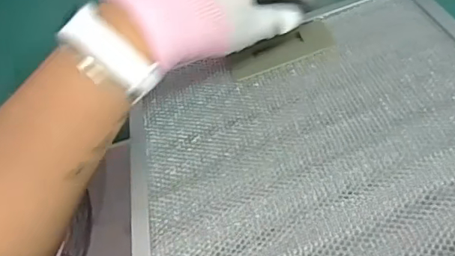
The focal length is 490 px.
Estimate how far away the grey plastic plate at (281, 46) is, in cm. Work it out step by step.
Edges: (231, 74), (329, 29)
Actual span ≈ 8.7 cm
Apparent span = √((329 - 231)² + (74 - 29)²) = 108 px
Distance from the camera = focal length × actual span / apparent span = 490 × 8.7 / 108 = 39.5 cm
